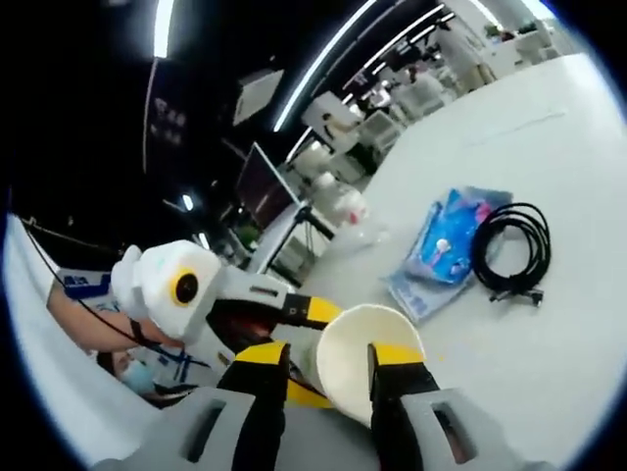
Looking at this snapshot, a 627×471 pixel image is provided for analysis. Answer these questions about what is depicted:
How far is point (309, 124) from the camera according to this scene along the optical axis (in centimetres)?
404.5

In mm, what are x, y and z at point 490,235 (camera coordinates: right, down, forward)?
(201, -12, 190)

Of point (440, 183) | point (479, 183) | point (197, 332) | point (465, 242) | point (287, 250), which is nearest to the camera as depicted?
point (197, 332)

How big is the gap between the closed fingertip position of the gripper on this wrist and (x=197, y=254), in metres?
0.113

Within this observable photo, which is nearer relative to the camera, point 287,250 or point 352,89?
point 287,250

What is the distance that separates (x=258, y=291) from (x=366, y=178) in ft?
12.467

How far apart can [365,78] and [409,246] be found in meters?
3.684

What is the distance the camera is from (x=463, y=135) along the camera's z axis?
414mm

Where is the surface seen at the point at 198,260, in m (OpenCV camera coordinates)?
(-0.089, 0.011, 0.129)

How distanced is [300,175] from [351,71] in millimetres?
2633

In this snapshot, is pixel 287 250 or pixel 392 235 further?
pixel 287 250

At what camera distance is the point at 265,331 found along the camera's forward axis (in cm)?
17.9

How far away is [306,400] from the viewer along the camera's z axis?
11.7 centimetres

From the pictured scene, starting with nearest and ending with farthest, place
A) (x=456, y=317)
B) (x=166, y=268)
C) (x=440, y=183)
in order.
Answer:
(x=166, y=268), (x=456, y=317), (x=440, y=183)

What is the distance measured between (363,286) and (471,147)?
16.01 inches

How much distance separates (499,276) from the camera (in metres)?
0.151

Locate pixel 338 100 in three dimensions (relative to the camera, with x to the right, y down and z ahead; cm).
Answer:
(30.0, -289.8, 343.5)

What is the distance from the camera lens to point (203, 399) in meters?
0.050

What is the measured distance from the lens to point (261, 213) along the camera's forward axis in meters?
0.783

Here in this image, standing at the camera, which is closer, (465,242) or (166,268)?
(166,268)

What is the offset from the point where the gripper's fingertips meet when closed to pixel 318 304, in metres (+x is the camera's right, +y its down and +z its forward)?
(-0.015, -0.007, 0.035)

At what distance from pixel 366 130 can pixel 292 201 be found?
2.712 meters

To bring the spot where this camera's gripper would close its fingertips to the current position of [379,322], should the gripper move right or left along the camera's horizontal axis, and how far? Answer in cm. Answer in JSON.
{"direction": "right", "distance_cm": 1.9}

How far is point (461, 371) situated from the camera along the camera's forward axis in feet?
0.440

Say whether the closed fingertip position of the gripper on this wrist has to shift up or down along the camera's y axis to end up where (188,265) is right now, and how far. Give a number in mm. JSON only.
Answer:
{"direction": "up", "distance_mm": 41}

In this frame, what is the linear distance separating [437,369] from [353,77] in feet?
13.052

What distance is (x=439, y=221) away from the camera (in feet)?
0.841
